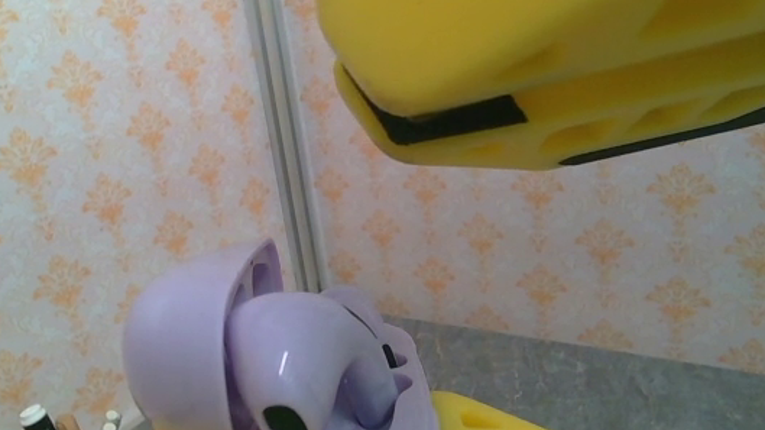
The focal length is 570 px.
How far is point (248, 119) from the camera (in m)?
0.758
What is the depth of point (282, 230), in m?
0.825
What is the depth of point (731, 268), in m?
0.561
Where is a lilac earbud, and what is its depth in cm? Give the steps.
Pixel: (298, 348)
Endpoints: (290, 292), (329, 417)
Size in pixels = sqrt((329 - 290)**2 + (417 - 292)**2) = 131 px
True size ~ 1.6 cm
Distance = focal length * true size / size in pixels = 570 * 1.6 / 131 = 7.0 cm
